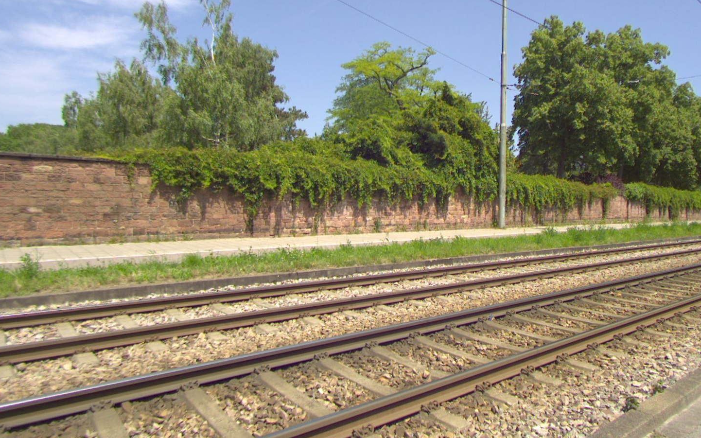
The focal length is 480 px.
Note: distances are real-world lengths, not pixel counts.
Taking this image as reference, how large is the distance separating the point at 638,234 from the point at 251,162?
600 inches

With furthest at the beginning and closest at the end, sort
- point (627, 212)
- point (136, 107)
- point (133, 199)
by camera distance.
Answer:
point (136, 107) → point (627, 212) → point (133, 199)

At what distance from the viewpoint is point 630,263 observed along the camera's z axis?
41.0 feet

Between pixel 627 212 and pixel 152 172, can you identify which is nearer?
pixel 152 172

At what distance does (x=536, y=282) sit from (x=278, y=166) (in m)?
8.66

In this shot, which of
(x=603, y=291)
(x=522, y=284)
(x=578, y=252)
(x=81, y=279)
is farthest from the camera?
(x=578, y=252)

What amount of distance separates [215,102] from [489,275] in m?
21.6

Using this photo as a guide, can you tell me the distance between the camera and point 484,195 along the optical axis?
73.4 feet

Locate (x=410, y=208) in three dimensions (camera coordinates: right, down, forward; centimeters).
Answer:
(245, -42, 1957)

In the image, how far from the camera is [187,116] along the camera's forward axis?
28.3m

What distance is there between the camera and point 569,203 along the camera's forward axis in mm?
28021

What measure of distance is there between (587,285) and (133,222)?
11.0 meters

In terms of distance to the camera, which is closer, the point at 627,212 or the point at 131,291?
the point at 131,291

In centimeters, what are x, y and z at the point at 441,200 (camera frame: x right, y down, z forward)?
(393, -78, 2059)

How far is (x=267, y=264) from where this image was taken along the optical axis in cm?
941

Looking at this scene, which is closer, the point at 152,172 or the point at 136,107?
the point at 152,172

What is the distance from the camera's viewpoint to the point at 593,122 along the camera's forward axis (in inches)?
1469

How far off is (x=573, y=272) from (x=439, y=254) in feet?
10.0

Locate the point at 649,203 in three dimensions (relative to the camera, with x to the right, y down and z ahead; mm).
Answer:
(23653, -1127, 36941)

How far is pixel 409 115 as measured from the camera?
21.4 m

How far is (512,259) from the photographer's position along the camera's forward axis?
39.0 ft

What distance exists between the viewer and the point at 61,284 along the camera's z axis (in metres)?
7.18

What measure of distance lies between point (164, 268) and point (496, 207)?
1815cm
